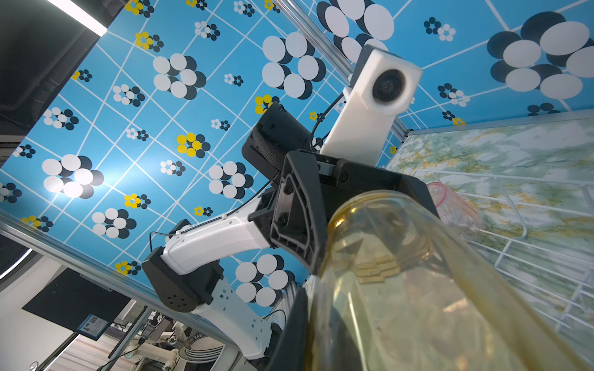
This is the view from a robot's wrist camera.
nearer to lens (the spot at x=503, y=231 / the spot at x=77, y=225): The spot at x=503, y=231.
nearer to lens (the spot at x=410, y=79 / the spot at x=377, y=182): The spot at x=410, y=79.
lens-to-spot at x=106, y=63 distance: 60.6 cm.
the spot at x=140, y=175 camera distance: 67.1 cm.
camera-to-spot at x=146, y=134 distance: 65.8 cm.
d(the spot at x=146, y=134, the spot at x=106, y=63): 20.5 cm.
